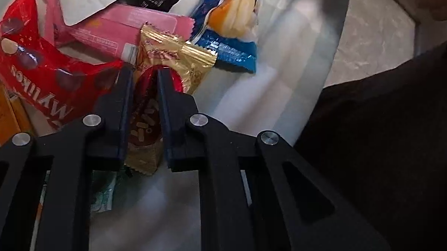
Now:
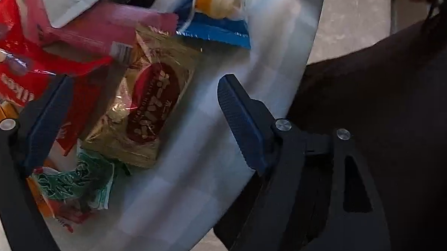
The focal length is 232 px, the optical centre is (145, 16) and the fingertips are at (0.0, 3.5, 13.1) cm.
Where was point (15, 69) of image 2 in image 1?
[25, 62]
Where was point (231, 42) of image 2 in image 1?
[238, 64]
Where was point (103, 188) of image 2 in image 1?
[105, 191]
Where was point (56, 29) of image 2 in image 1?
[69, 27]
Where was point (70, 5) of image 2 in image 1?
[85, 5]
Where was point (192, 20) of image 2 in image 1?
[202, 36]
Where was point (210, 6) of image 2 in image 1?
[222, 26]
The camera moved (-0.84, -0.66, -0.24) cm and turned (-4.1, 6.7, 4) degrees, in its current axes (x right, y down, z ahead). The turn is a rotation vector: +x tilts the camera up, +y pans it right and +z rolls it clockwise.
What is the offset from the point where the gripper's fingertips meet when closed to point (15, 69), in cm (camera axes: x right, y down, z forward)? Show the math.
In image 1: (25, 62)
Lens distortion: too large to triangulate
Depth ≈ 12.3 cm
Right of the camera ≈ -7.9 cm
Down from the camera ≈ 3.2 cm
From the fingertips = (right, down, depth) − fingertips = (-7.9, 3.2, 12.3) − (0.0, 3.5, 13.1) = (-7.9, -0.3, -0.8) cm
Between the fingers? no
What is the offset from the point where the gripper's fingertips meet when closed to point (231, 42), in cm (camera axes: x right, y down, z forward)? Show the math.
In image 1: (238, 64)
Lens distortion: too large to triangulate
Depth ≈ 14.4 cm
Right of the camera ≈ 5.6 cm
Down from the camera ≈ 1.7 cm
From the fingertips = (right, down, depth) − fingertips = (5.6, 1.7, 14.4) − (0.0, 3.5, 13.1) = (5.6, -1.8, 1.3) cm
Between the fingers? no
